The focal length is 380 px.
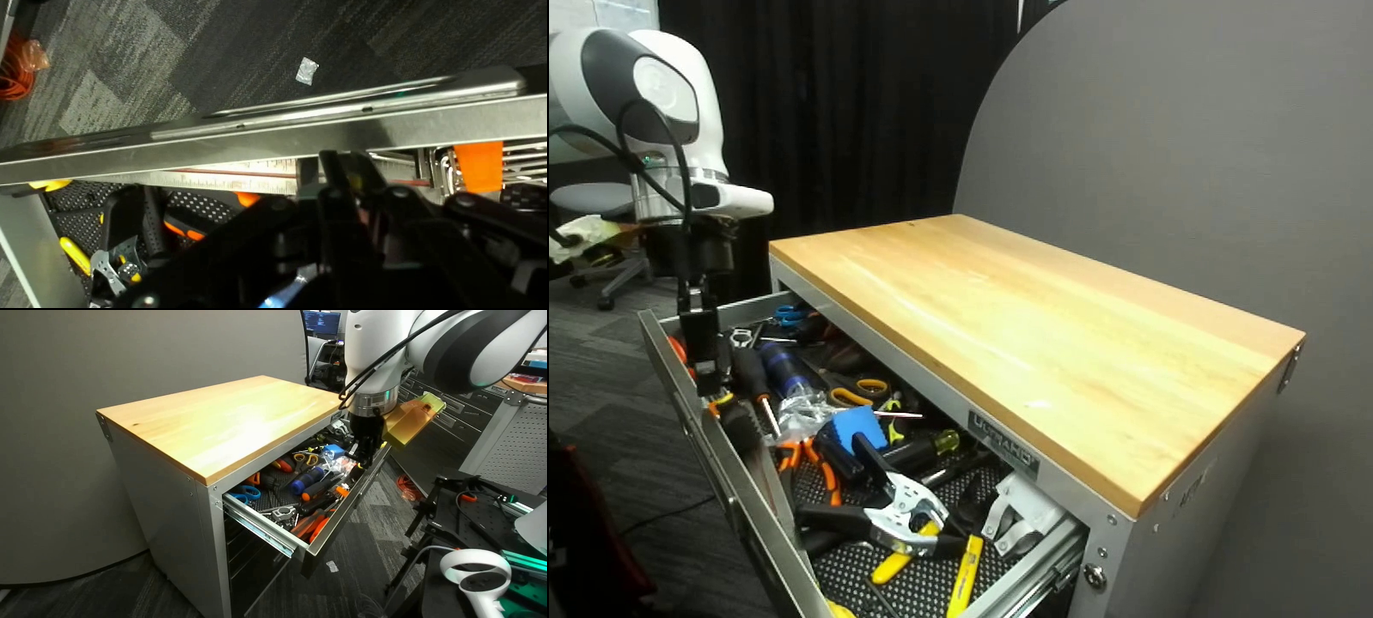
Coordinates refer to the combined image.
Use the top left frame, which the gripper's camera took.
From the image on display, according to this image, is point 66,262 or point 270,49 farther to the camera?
point 270,49

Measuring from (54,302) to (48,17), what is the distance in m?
1.37

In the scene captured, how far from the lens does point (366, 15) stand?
3.357 feet

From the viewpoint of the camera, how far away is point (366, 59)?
1053mm

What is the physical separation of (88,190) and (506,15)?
0.99m

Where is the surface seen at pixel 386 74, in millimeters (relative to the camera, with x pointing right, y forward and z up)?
(314, 1044, 219)

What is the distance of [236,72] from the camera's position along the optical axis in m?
1.21

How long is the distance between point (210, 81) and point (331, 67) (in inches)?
15.79

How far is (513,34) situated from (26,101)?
1742mm

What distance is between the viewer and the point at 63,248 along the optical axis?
39.4 cm

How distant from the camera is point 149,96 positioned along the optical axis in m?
1.36

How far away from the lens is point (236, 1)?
1148 millimetres

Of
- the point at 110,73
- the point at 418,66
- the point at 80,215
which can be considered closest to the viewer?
the point at 80,215

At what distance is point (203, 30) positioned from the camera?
1215mm

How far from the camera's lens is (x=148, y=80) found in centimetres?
134.4

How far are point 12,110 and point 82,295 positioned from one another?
1562mm

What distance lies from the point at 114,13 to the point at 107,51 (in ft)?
0.44

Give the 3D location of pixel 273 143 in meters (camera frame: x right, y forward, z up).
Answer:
(0.001, 0.198, 0.005)

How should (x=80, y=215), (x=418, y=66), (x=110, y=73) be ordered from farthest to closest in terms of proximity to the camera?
(x=110, y=73) > (x=418, y=66) > (x=80, y=215)

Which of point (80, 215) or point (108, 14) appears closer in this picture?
point (80, 215)

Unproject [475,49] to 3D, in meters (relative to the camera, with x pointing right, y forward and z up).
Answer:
(0.513, 0.947, 0.265)

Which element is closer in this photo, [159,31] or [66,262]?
[66,262]

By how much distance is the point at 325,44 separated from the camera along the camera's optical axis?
1.08 meters
